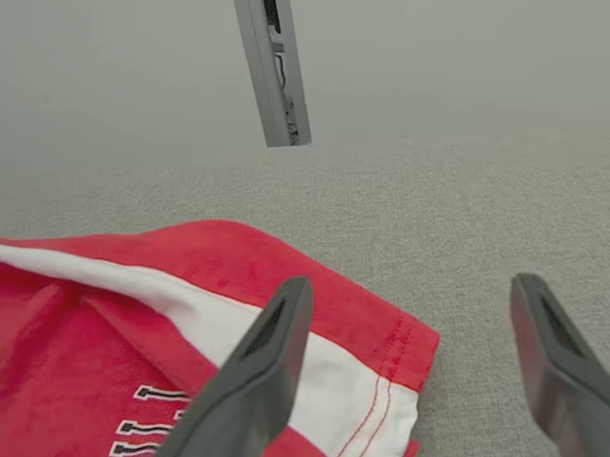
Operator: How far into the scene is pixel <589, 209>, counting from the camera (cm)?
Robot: 29.0 cm
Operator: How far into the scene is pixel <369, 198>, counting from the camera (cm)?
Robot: 33.1 cm
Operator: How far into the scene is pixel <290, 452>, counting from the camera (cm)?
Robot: 15.4 cm
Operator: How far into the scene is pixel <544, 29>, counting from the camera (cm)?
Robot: 60.3 cm
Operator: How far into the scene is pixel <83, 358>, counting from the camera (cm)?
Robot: 18.7 cm
